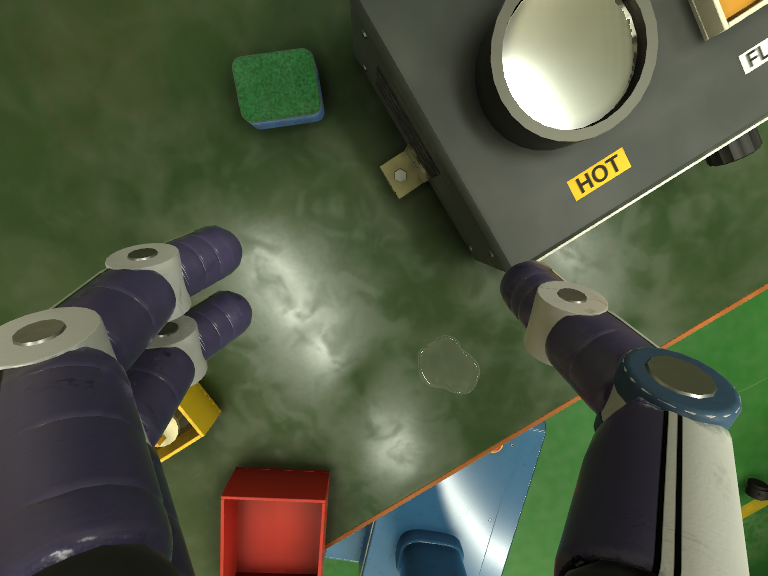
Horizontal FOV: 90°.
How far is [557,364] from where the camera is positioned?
9.9cm

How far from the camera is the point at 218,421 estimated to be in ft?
1.18

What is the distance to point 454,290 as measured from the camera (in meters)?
0.35

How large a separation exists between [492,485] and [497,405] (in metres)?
0.76

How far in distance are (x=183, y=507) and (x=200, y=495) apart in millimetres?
22

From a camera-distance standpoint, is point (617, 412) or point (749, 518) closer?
point (617, 412)

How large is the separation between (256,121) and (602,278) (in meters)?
0.32

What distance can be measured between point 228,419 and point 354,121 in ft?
0.95

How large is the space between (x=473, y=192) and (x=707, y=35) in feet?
0.54

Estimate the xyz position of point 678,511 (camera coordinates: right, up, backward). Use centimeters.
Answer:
(4.0, -3.0, -5.2)

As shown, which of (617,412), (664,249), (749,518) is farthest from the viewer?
(749,518)

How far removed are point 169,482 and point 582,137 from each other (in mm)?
444

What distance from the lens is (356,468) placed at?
14.77 inches

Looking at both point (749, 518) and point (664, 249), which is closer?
point (664, 249)

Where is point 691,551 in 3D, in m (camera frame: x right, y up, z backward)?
(0.038, -0.033, -0.047)

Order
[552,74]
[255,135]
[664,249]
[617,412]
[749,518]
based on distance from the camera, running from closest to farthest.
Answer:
[617,412] < [552,74] < [255,135] < [664,249] < [749,518]

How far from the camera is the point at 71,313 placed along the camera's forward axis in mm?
72

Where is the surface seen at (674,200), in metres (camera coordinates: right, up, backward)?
(0.258, 0.078, -0.340)

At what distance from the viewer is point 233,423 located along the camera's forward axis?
0.36 metres

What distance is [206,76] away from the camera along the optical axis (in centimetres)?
30.4

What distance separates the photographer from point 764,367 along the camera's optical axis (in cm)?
126.6

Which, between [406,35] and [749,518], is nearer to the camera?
[406,35]

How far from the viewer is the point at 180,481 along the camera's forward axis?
1.211 ft
